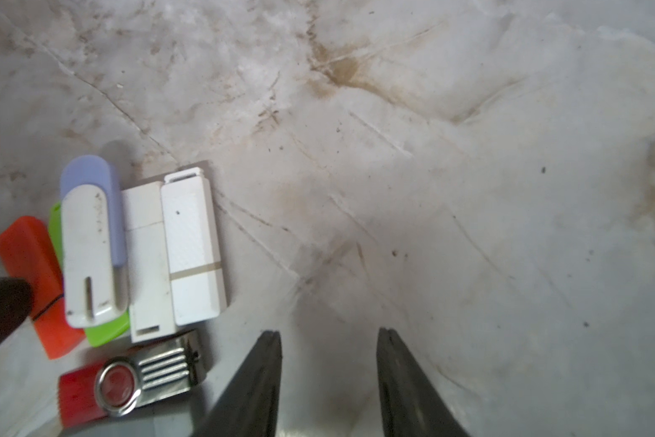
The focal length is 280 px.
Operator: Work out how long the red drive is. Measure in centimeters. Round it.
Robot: 5 centimeters
